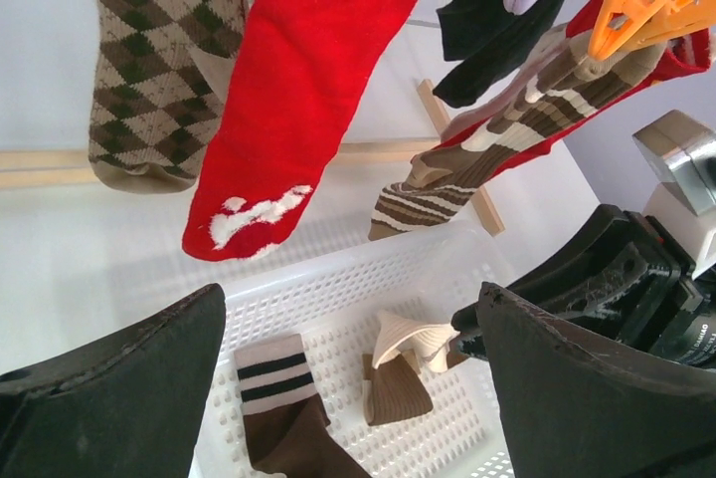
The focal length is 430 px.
<question>Which direction, left or right, do you sweep the brown striped sock @ (488, 149) to get it closer to the gripper, as the camera sees it?</question>
<answer>Left.</answer>
<question>Which way does the beige sock @ (419, 342) slide in the picture if it's pulled away from the red sock @ (280, 111), right or left?</question>
<answer>Right.</answer>
<question>If you extend the line from the red sock @ (280, 111) through the brown striped sock @ (488, 149) beyond the brown striped sock @ (488, 149), does it keep heading right or left horizontally?</question>
<answer>Right.</answer>
<question>From the camera's viewpoint, should the tan argyle sock @ (155, 90) be moved left or right to close the sideways gap to the black sock @ (493, 45)?</question>
<answer>Right.</answer>
<question>Suppose the image were accidentally flipped left-to-right. On which side of centre would the black sock @ (493, 45) then be, left or right?</question>
<answer>Left.</answer>
<question>Suppose the beige sock @ (419, 342) was the goal and the gripper had been traveling to the right as the camera sees it. Has it overshot or stopped short?</question>
<answer>Stopped short.</answer>
